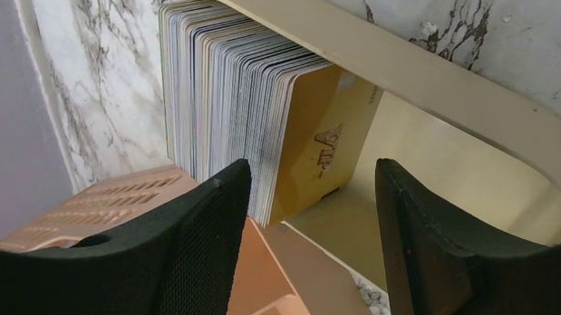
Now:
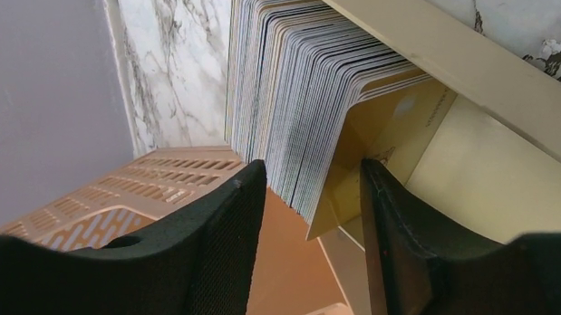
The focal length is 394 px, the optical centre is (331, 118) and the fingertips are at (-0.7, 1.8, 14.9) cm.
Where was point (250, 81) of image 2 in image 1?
[186, 95]
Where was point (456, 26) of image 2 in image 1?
[353, 20]
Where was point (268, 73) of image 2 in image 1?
[201, 85]
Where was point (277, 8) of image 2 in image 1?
[202, 24]
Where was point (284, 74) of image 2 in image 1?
[215, 83]
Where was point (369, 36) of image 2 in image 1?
[288, 41]
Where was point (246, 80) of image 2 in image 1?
[182, 94]
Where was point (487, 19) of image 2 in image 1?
[375, 11]
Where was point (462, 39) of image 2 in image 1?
[361, 31]
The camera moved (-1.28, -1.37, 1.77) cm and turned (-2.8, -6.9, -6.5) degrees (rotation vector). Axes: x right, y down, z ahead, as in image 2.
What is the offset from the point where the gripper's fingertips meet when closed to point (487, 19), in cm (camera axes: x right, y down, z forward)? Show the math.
Same point in image 1: (375, 11)
Lens distortion: small
With the camera's turn undone = (375, 11) rotated by (2.8, 6.9, 6.5) degrees = (438, -4)
Disparity in x = 438 - 487 = -49 px
Pixels from centre = 438 - 331 = 107 px
Depth = (focal length * move right - pixels from centre * move ahead) / disparity = (394 * (-1.28) - 107 * 1.77) / (-49) = (-504.32 - 189.39) / (-49) = -693.71 / (-49) = 14.2 cm
Right of the camera = (x - centre x) * depth / focal length = (487 - 331) * 14.2 / 394 = 5.6 cm
Down from the camera = (y - centre y) * depth / focal length = (19 - 118) * 14.2 / 394 = -3.6 cm
Offset = (right, down, depth) - fingertips = (5.6, -3.6, 14.2) - (-0.7, 1.8, 14.9) = (6.3, -5.4, -0.7) cm
Between the fingers? no
